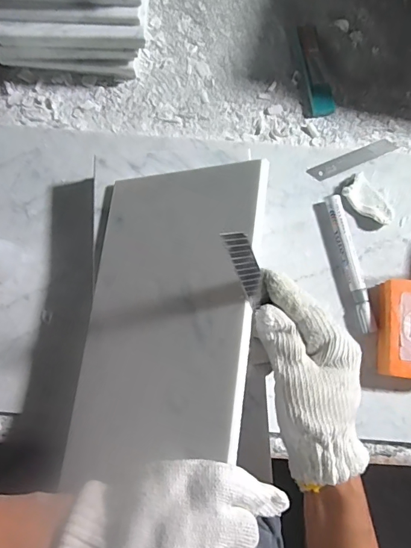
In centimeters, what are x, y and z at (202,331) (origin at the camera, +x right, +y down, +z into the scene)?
(-0.2, 4.2, 29.9)

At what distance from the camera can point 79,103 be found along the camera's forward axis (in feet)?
1.57

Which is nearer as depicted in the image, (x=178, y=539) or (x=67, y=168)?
(x=178, y=539)

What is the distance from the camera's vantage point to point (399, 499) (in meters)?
1.14

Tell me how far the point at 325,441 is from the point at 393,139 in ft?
1.18

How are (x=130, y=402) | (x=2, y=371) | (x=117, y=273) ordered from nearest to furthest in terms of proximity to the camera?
(x=130, y=402)
(x=117, y=273)
(x=2, y=371)

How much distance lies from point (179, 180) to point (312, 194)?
0.573 feet

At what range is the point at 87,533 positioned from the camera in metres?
0.25

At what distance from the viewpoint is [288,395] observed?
27.4cm

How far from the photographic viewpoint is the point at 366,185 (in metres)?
0.44

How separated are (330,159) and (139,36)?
9.42 inches

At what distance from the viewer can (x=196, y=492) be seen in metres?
0.25

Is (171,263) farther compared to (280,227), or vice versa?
(280,227)

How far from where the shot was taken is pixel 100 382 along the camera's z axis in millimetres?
334

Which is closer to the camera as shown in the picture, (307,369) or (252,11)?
(307,369)

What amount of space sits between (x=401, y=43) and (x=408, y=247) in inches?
10.26

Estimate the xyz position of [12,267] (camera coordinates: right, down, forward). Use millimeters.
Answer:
(-199, -7, 424)

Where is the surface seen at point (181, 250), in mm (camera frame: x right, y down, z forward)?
(-19, -18, 325)

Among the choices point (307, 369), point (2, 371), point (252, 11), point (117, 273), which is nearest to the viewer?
point (307, 369)

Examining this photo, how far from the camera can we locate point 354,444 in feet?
0.90

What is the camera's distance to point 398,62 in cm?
49.3

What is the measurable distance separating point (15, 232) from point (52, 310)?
0.10m

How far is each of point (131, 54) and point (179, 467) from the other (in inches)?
16.03
